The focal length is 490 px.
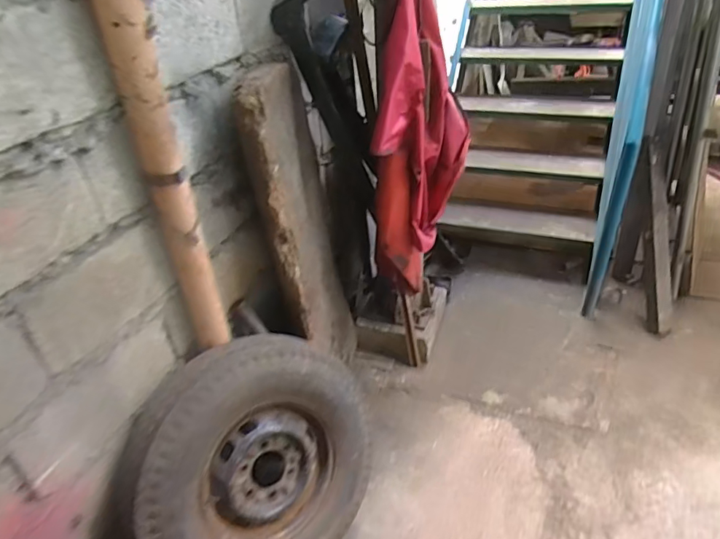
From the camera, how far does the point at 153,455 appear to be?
1018mm

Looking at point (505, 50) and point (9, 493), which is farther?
point (505, 50)

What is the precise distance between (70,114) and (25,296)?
33.4cm

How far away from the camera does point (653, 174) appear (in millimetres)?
1822

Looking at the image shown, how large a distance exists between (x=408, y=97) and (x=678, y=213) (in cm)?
140.7

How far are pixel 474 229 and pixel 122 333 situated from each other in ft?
5.308

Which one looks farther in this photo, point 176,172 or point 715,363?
point 715,363

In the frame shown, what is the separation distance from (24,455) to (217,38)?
990 millimetres

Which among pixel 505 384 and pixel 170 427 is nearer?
pixel 170 427

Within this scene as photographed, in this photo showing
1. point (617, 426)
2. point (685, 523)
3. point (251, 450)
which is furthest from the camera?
point (617, 426)

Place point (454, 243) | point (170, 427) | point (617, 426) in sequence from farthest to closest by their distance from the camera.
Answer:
point (454, 243) > point (617, 426) > point (170, 427)

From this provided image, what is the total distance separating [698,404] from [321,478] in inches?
50.75

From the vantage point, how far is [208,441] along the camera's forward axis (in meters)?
1.102

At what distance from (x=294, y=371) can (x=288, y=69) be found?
31.32 inches

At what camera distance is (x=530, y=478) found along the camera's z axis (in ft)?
4.882

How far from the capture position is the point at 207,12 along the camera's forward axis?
3.761 feet

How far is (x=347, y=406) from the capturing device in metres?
1.315

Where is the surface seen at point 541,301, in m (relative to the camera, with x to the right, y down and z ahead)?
(0.784, 0.140, 2.112)

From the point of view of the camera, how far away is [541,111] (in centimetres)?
229.6

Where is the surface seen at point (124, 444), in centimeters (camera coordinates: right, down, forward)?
(-53.8, 40.0, 111.3)

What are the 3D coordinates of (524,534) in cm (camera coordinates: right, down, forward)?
(46.2, 74.4, 137.0)

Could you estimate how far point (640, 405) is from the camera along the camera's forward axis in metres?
1.653

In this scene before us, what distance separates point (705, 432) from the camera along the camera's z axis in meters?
1.566
